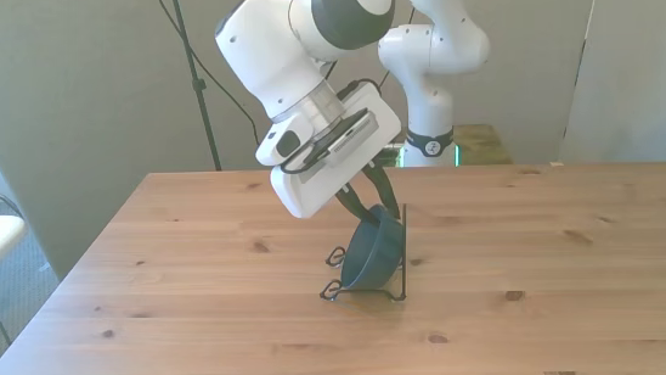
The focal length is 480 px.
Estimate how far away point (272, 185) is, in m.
0.614
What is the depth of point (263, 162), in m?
0.599
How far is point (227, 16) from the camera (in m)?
0.545
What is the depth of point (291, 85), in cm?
57.1
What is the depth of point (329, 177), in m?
0.625
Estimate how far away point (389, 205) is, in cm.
68.4
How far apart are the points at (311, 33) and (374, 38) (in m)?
0.077
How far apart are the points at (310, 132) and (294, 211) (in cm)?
10.2
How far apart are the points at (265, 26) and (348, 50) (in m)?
0.102
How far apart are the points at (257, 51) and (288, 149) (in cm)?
11.7
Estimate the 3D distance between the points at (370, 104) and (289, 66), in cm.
13.0
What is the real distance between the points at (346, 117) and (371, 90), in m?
0.055
